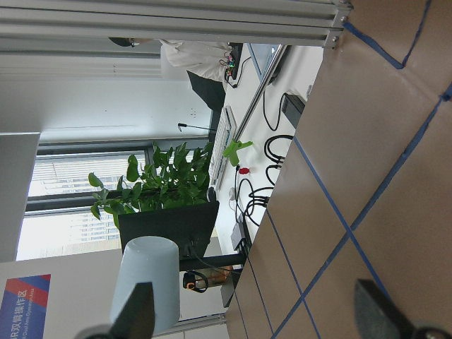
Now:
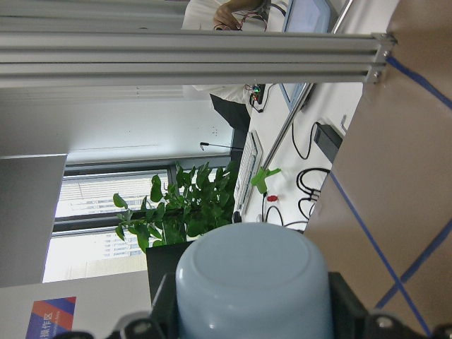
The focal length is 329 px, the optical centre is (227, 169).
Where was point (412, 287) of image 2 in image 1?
[360, 233]
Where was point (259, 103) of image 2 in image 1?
[234, 78]
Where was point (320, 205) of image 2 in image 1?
[285, 170]
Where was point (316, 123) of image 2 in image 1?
[284, 94]
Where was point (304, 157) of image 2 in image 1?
[274, 128]
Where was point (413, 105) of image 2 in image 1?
[364, 66]
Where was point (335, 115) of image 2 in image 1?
[301, 86]
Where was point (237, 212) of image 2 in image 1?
[212, 187]
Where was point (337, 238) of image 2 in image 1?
[299, 198]
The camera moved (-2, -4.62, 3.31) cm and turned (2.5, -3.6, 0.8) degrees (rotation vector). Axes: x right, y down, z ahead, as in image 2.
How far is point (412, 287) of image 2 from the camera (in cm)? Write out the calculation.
Same point in image 1: (360, 233)
Lens distortion: small
Without the rotation = (360, 233) rotated by (-2.5, 3.6, -0.8) degrees = (387, 248)
Shift in y = 248 - 287 = -39 px
Pixels from centre = 248 - 169 = 79 px
Depth = (focal length × move down - pixels from centre × move ahead) / shift = (329 × (-4.62) - 79 × 3.31) / (-39) = (-1519.98 - 261.49) / (-39) = -1781.47 / (-39) = 45.7 cm
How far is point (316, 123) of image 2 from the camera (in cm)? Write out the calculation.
Same point in image 1: (284, 94)
Lens distortion: small
Without the rotation = (284, 94) rotated by (-2.5, 3.6, -0.8) degrees = (304, 107)
Shift in y = 107 - 123 = -16 px
Pixels from centre = 107 - 169 = -62 px
Depth = (focal length × move down - pixels from centre × move ahead) / shift = (329 × (-4.62) - (-62) × 3.31) / (-16) = (-1519.98 - (-205.22)) / (-16) = -1314.76 / (-16) = 82.2 cm
